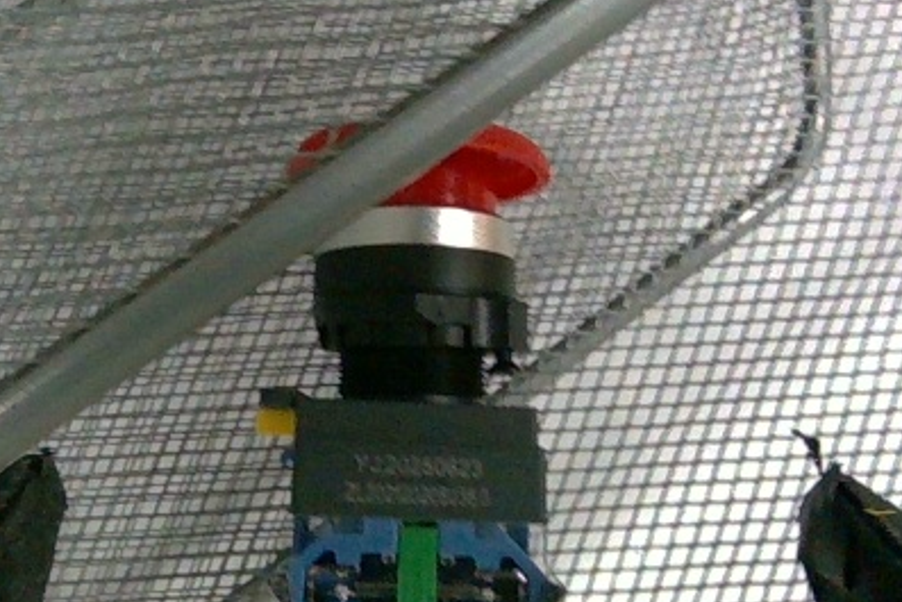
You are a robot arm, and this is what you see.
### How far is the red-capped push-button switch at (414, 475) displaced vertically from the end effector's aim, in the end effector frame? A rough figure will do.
0.01 m down

